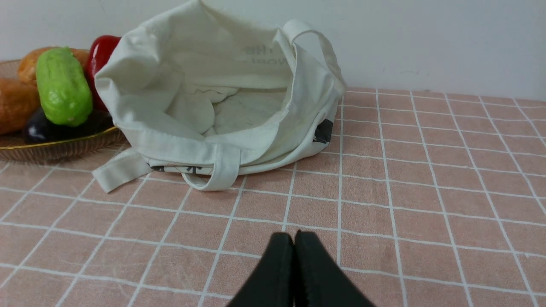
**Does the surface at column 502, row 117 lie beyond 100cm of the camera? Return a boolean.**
false

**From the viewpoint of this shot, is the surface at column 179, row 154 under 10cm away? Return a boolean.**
false

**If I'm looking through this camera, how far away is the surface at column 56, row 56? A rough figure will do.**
It's about 40cm away.

